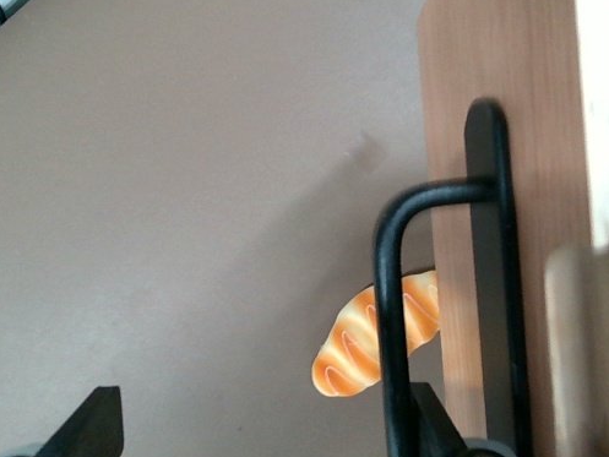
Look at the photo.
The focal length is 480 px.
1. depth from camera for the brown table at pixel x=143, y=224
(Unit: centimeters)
40.0 centimeters
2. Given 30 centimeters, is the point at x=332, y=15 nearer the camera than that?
Nope
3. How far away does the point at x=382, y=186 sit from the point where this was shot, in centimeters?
38.4 centimeters
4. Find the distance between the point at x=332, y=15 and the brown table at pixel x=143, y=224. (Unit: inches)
9.2 inches
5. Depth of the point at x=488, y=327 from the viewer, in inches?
5.8 inches
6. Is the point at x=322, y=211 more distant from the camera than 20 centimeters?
Yep
